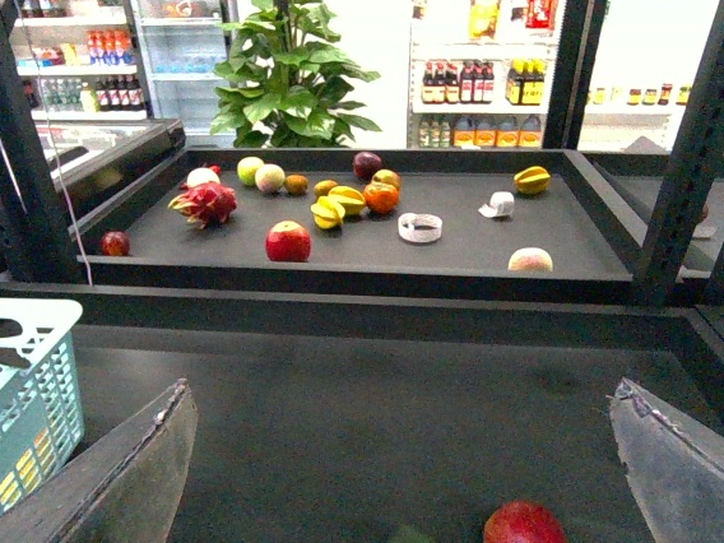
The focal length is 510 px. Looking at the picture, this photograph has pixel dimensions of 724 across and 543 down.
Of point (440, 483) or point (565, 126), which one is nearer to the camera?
point (440, 483)

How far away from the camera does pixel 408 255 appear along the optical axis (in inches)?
42.37

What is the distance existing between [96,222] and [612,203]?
1.14 meters

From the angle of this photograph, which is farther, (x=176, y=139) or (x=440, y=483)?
(x=176, y=139)

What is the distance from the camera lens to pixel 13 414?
19.60 inches

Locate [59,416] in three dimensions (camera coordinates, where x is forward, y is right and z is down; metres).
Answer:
(0.583, -0.356, 0.170)

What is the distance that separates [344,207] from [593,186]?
597 mm

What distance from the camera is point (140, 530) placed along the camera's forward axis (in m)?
0.08

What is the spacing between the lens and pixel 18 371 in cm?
49.0

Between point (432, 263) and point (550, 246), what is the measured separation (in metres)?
0.27

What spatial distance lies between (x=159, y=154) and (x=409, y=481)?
4.022 feet

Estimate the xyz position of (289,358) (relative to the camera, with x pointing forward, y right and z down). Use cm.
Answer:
(80.1, -11.4, 13.8)

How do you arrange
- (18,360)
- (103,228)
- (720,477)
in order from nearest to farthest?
(720,477)
(18,360)
(103,228)

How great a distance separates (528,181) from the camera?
4.302 ft

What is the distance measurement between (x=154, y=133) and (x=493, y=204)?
982mm

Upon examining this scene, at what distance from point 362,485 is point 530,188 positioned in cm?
96.5

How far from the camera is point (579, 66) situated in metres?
1.57

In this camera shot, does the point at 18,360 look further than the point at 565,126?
No

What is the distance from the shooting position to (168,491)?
0.09 m

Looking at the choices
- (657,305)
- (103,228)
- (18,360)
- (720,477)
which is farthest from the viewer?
(103,228)

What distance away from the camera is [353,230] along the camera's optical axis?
3.882 feet

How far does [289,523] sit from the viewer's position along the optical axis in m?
0.56

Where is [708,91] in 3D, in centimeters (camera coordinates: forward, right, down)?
(65.6, 44.3, -23.1)
